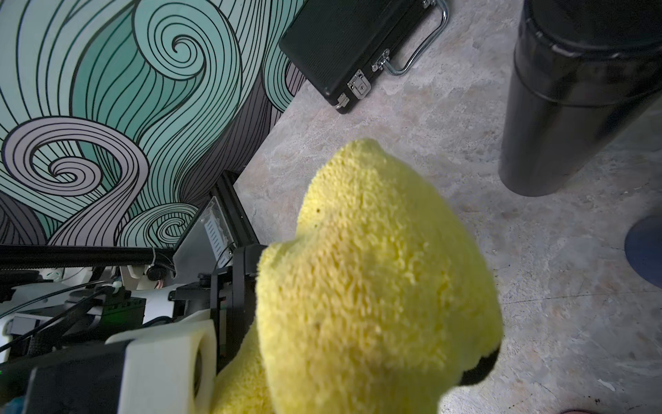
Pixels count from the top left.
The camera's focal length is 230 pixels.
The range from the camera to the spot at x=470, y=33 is 13.0 inches.
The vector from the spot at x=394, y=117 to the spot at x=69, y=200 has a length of 25.0 inches.
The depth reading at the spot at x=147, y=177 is 20.1 inches.
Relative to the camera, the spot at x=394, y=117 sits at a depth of 14.5 inches.
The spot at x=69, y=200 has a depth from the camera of 17.9 inches.
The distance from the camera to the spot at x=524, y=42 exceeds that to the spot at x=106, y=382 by 1.4 inches.
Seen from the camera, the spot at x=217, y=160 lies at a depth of 22.6 inches.
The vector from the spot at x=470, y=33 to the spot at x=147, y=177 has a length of 25.7 inches.
